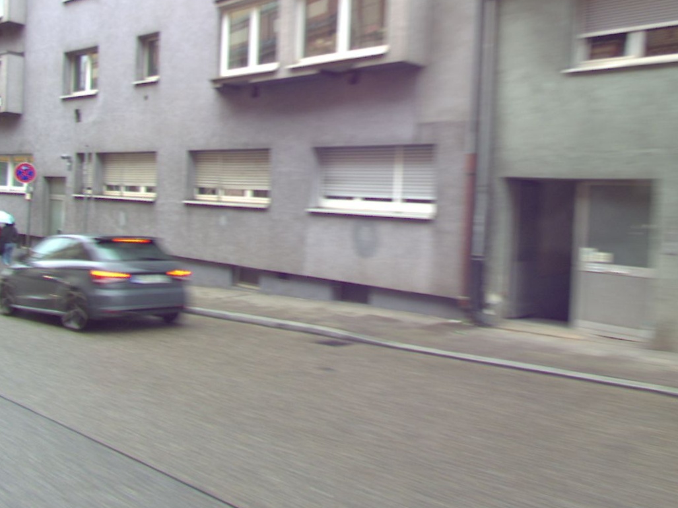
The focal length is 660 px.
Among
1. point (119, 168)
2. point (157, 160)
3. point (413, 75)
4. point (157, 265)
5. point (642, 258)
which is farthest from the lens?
point (119, 168)

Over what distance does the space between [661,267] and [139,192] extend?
42.6 feet

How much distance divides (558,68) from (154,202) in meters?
10.6

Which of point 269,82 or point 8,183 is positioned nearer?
point 269,82

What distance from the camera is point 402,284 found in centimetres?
1086

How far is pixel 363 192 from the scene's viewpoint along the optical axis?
11861 mm

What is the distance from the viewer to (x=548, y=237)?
11.1m

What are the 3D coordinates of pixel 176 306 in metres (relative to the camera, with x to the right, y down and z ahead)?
(-2.14, 0.67, 8.93)

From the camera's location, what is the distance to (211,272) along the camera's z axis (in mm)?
9438

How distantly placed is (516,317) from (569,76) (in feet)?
11.6

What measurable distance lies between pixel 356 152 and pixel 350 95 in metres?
1.02

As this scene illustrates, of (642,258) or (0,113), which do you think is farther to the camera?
(0,113)

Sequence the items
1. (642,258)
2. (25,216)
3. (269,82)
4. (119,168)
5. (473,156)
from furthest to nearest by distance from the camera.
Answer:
(25,216)
(119,168)
(269,82)
(473,156)
(642,258)

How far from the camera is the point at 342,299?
40.4ft

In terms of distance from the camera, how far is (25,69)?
67.6ft

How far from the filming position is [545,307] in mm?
11223

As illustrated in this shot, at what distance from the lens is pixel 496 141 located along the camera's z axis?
31.3 ft

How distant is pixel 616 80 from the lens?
8236 millimetres

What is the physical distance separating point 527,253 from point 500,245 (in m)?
0.78

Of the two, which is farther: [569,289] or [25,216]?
[25,216]

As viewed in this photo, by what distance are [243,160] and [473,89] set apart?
614cm

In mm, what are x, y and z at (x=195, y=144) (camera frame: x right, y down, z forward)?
(-3253, -2432, 15086)

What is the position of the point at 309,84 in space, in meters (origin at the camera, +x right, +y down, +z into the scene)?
(-0.55, -3.16, 12.48)
